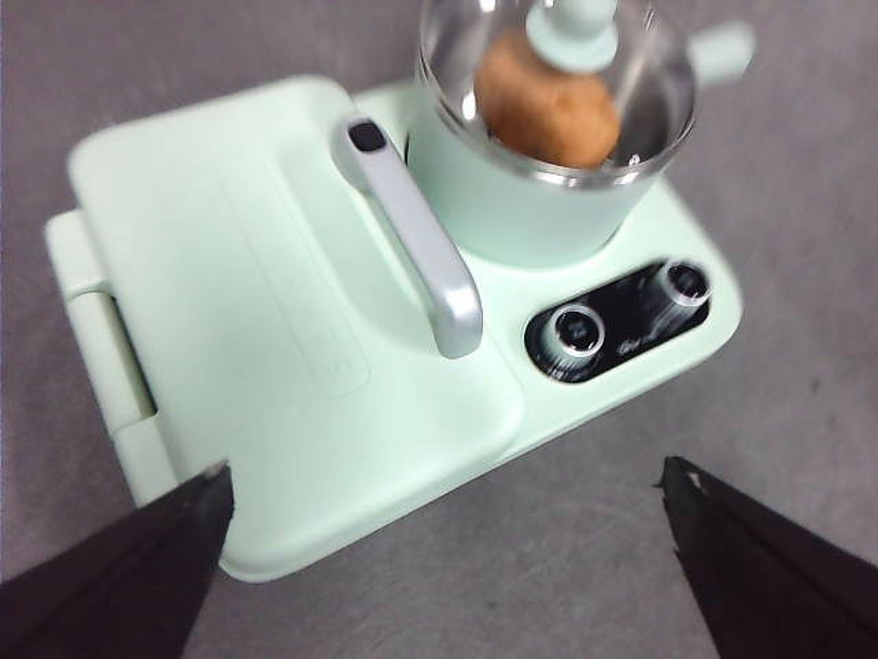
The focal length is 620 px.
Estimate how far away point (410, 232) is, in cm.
30.6
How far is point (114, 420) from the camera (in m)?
0.294
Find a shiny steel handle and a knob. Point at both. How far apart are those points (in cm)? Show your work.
Shiny steel handle: at (366, 158), depth ≈ 32.0 cm
Knob: at (574, 332), depth ≈ 35.5 cm
Gap across the image ≈ 14.5 cm
Depth gap = 35.5 - 32.0 = 3.5 cm
Total distance = sqrt(gap across the image^2 + depth gap^2) = sqrt(14.5^2 + 3.5^2) = 14.9 cm
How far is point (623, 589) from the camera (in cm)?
37.3
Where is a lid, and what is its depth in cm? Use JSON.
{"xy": [635, 51], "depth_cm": 38.9}
